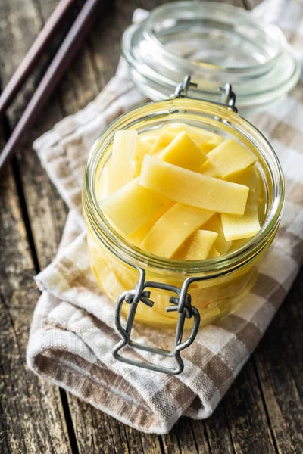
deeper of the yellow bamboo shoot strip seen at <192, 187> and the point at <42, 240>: the point at <42, 240>
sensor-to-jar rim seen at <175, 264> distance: 38cm
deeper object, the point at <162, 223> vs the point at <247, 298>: the point at <247, 298>
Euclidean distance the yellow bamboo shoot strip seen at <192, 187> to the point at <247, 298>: 10cm
